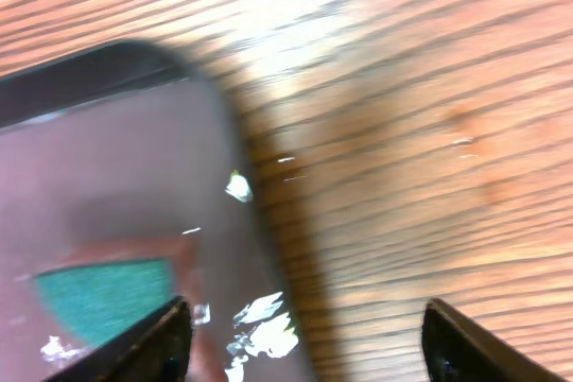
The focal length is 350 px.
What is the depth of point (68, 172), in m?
0.146
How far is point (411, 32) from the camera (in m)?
0.131
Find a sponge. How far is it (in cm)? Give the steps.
Location: (102, 297)
Endpoints: (48, 312), (174, 294)
Size in pixels = √((174 − 48)² + (312 − 294)²) = 127 px
Physical size ≈ 4.8 cm
Depth = focal length × physical size ÷ size in pixels = 350 × 4.8 ÷ 127 = 13.2 cm
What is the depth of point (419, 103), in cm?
13.8
